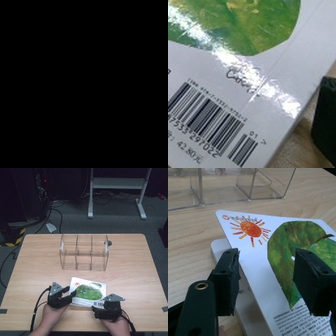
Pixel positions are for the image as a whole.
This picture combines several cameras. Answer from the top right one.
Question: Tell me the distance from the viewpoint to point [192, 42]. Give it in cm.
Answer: about 9.1 cm

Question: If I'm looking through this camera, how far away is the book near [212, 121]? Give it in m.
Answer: about 0.084 m

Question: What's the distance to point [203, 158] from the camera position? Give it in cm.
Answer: about 8.1 cm

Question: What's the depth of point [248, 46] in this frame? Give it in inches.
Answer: about 3.7 in

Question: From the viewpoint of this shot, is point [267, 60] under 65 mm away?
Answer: nope

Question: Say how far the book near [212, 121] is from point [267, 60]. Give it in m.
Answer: about 0.026 m

